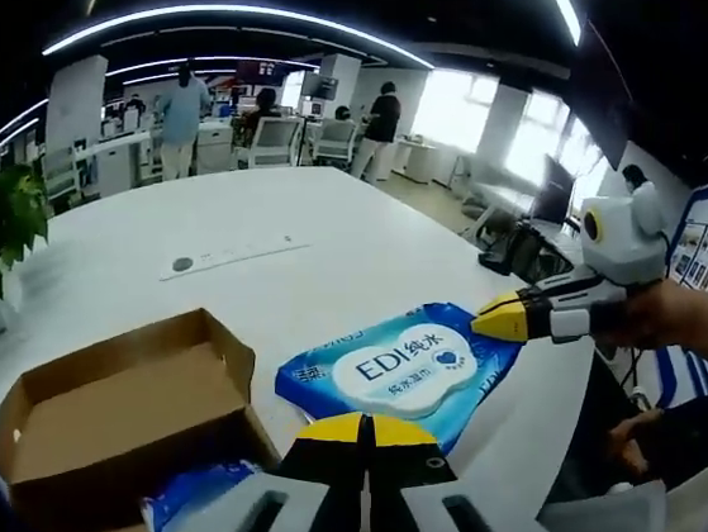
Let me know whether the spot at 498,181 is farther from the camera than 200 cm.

yes

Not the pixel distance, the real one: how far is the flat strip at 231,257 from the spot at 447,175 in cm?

Straight line: 462.0 cm.

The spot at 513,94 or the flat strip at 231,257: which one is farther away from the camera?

The spot at 513,94 is further.

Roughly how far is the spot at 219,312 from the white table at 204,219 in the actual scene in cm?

I get 31.4 cm.

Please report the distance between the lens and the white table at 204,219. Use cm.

53.9 cm, roughly.

